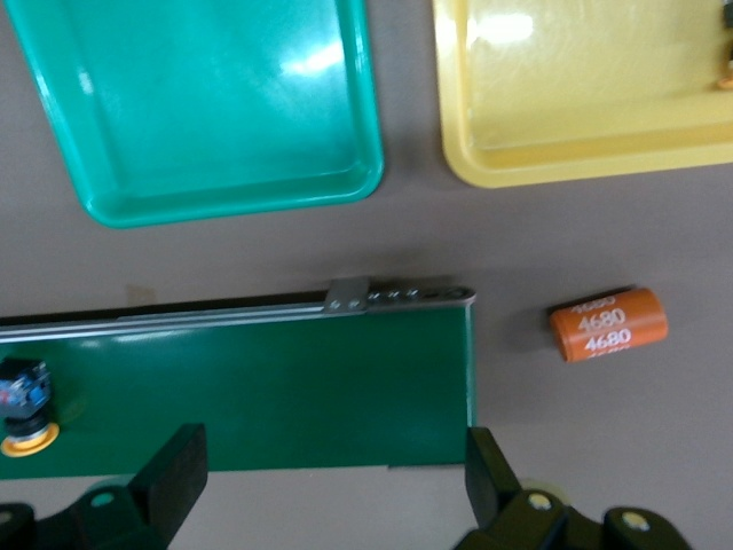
The end effector reaches the green tray seen at (195, 109) with its fingertips after moving 13 centimetres left, 17 centimetres up and 21 centimetres forward.
For the jaws to reach the yellow tray seen at (561, 88), they need to travel 16 centimetres right, 18 centimetres up and 18 centimetres forward.
